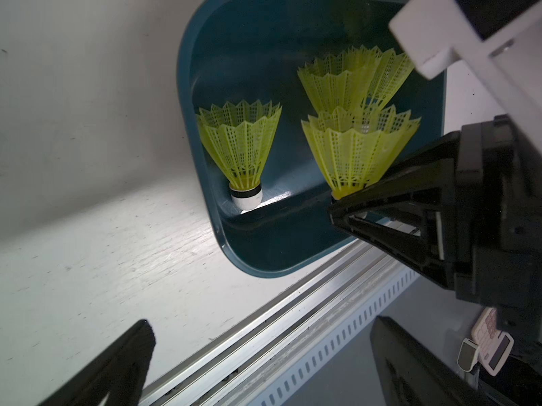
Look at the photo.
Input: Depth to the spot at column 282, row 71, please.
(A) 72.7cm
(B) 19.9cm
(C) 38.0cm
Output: B
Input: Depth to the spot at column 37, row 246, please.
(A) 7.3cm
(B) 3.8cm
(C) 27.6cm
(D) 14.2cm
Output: D
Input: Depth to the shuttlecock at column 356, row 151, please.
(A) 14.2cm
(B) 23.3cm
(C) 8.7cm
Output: A
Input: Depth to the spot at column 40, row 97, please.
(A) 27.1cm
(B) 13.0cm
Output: B
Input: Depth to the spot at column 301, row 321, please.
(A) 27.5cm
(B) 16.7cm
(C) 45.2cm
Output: A
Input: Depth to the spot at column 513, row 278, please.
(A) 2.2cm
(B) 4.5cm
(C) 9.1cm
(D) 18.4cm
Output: C
